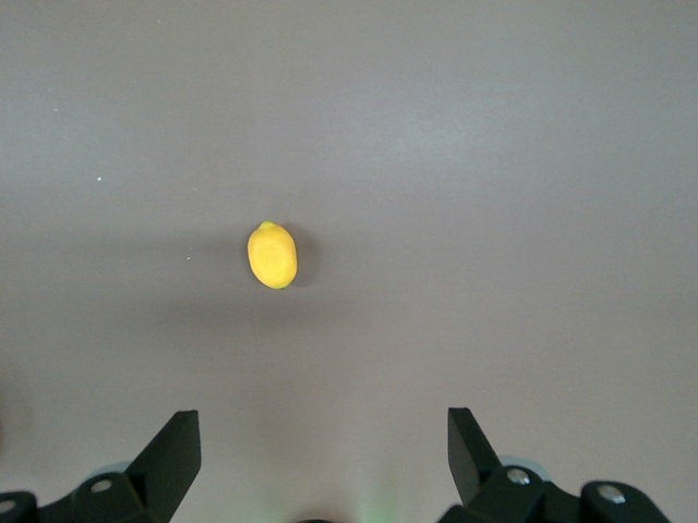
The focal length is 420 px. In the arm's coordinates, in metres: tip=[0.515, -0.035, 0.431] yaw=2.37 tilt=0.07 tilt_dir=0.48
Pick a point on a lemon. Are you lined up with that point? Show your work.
Lemon: at (269, 245)
Where the gripper would land: (347, 249)
Error right in the image: about -0.098 m
Error up in the image: about 0.015 m
Image right, in the arm's axes = (cos(yaw), sin(yaw)) = (cos(2.37), sin(2.37)) = (-0.717, 0.697)
Image up, in the arm's axes = (-sin(yaw), cos(yaw)) = (-0.697, -0.717)
Move = error right * image right + error up * image up = -0.098 * (-0.717, 0.697) + 0.015 * (-0.697, -0.717) = (0.060, -0.079) m
New position = tip + move = (0.515, -0.035) + (0.060, -0.079) = (0.575, -0.114) m
Length of the move = sqrt(0.060^2 + (-0.079)^2) = 0.099 m
Lined up (within 0.02 m)? 0.099 >= 0.02, so no
